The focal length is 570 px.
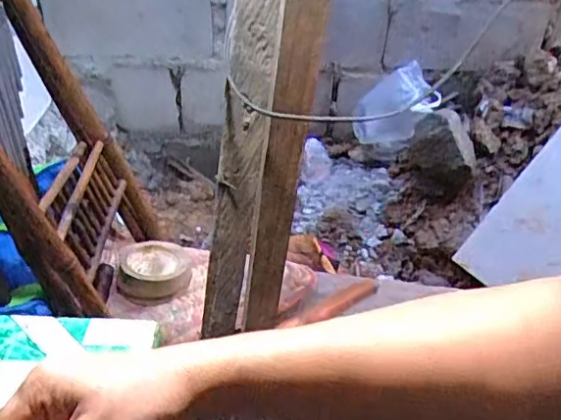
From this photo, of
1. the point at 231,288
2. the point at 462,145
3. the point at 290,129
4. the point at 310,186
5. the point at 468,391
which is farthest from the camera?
the point at 310,186

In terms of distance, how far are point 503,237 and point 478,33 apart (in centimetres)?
59.2

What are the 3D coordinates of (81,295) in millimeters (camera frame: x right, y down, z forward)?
(-248, 107, 705)

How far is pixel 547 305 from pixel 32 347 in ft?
1.140

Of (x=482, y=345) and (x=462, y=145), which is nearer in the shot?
(x=482, y=345)

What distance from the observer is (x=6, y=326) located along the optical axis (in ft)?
1.411

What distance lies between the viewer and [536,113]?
137.3cm

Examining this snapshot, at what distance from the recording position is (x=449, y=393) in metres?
0.300

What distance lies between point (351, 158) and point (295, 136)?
3.164ft

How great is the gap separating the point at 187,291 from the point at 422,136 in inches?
28.48

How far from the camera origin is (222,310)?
73.1cm

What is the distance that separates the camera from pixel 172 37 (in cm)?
145.7

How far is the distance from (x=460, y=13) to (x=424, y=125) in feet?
1.250

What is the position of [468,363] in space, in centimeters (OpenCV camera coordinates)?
(10.0, 8.2, 30.2)

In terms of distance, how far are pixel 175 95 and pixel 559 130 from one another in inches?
36.50

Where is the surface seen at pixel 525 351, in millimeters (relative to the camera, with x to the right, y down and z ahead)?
(131, 76, 302)

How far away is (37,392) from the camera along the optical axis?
272 mm

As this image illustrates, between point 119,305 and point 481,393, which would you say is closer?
point 481,393

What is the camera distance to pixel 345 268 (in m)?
1.243

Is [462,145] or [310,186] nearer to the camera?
[462,145]

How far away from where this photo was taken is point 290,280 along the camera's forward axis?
2.963 ft

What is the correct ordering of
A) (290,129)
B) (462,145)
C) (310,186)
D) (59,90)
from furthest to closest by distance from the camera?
(310,186)
(462,145)
(59,90)
(290,129)

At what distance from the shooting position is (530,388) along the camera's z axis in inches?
11.76
